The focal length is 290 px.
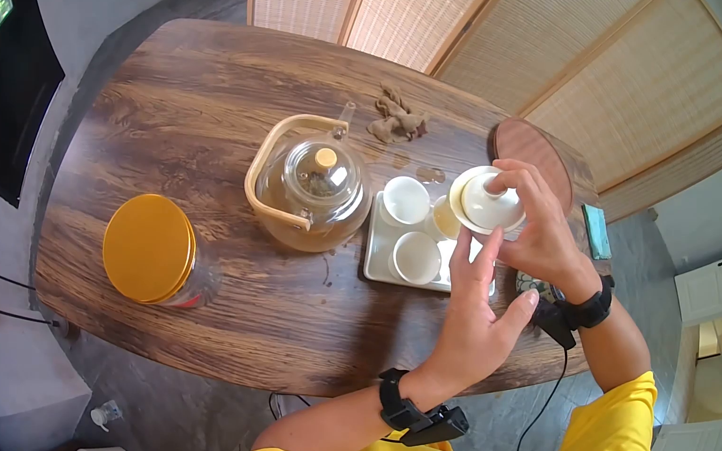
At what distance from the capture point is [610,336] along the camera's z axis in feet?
0.713

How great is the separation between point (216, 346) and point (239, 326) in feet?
0.136

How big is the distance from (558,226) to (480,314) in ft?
0.406

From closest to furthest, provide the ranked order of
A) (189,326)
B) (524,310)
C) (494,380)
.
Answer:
(524,310) → (189,326) → (494,380)

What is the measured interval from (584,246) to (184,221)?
74.1 cm

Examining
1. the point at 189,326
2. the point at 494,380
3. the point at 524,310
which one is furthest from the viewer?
the point at 494,380

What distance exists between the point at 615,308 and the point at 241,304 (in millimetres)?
441

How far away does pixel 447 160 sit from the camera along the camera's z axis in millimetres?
485

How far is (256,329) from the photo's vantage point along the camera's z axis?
0.321 m

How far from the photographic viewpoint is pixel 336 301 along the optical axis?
1.179ft

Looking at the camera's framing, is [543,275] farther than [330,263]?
No

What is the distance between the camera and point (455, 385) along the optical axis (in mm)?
217

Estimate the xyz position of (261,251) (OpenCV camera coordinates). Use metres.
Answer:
(-0.126, 0.033, 0.350)

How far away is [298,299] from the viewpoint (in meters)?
0.345

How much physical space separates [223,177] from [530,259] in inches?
15.31

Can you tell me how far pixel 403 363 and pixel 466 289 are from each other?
6.81 inches

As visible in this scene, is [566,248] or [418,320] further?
[418,320]

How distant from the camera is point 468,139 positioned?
520 millimetres

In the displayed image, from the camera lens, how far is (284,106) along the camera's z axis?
0.425 m

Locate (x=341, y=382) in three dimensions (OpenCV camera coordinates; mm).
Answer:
(-27, 197, 327)

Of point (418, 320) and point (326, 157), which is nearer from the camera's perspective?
point (326, 157)

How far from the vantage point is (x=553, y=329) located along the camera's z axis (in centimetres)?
26.0

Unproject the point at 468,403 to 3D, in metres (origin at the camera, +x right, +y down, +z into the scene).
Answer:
(0.473, 0.820, 1.080)
